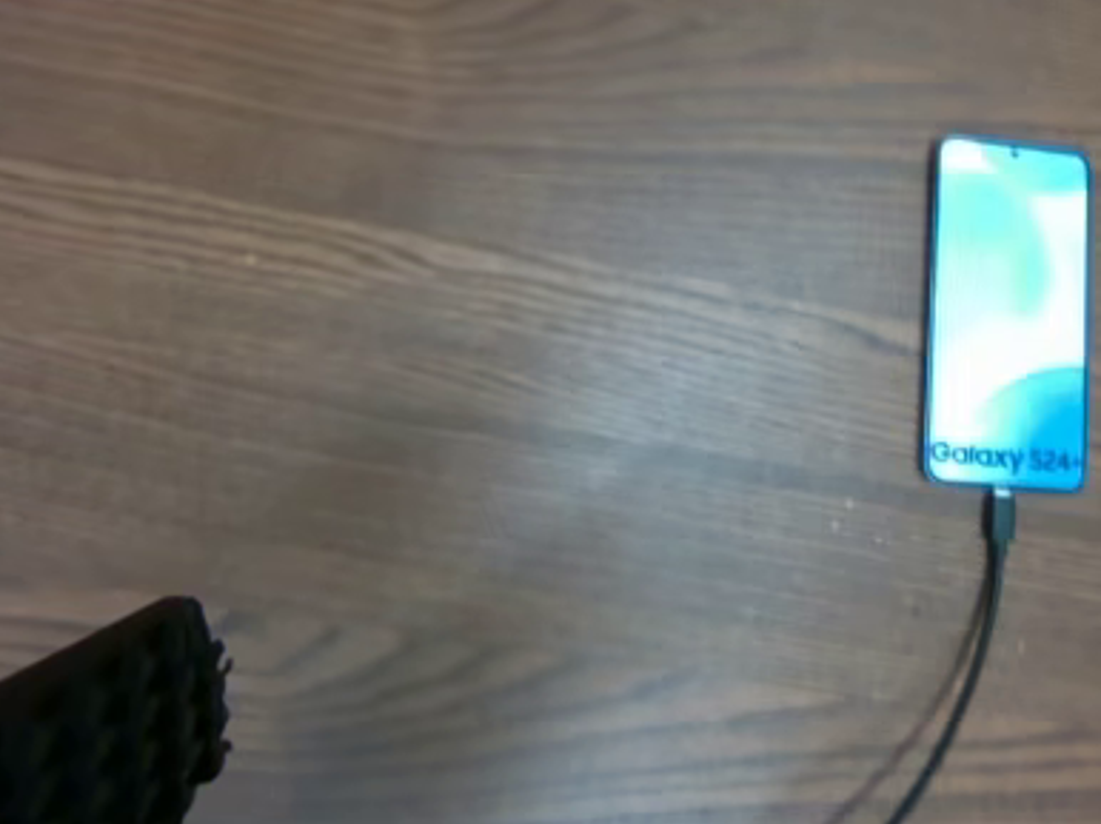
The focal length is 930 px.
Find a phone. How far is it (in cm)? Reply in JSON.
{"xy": [1008, 426], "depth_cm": 40.8}
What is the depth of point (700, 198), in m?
0.412
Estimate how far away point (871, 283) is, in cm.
41.7
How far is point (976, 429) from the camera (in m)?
0.407
